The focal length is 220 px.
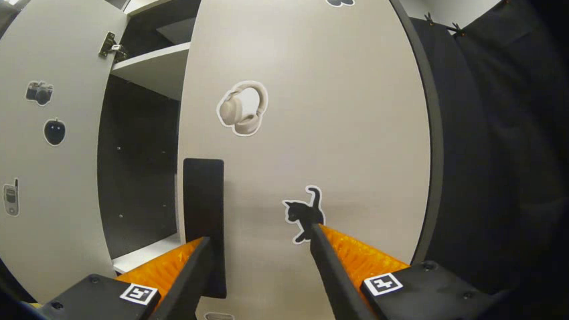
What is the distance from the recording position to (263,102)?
192mm

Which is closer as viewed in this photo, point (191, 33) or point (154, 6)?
point (154, 6)

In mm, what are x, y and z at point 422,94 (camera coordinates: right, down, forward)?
(149, -73, 182)

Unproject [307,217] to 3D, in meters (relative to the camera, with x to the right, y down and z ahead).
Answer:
(0.022, 0.059, 0.188)

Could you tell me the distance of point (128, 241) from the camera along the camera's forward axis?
14.33 inches

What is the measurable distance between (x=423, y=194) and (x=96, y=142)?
488mm

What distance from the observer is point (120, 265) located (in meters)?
0.297

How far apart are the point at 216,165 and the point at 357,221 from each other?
14.0 cm

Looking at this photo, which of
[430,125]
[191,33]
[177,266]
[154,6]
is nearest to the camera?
[177,266]

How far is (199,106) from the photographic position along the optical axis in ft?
0.645

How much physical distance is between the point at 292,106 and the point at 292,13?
5.22 inches

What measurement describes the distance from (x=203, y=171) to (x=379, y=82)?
190mm

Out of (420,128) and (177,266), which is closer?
(177,266)

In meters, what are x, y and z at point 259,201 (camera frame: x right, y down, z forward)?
(-0.022, 0.043, 0.191)

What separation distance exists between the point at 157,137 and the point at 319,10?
49.1 cm

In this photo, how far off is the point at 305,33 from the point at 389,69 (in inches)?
3.86

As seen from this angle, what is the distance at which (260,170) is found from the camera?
7.54 inches

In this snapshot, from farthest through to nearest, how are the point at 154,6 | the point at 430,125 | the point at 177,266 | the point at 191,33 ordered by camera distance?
the point at 191,33
the point at 154,6
the point at 430,125
the point at 177,266

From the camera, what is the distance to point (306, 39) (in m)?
0.190

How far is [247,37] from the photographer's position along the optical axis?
0.638 feet

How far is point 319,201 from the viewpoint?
0.617 feet

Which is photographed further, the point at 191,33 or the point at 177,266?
the point at 191,33

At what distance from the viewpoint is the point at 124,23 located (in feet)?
0.849
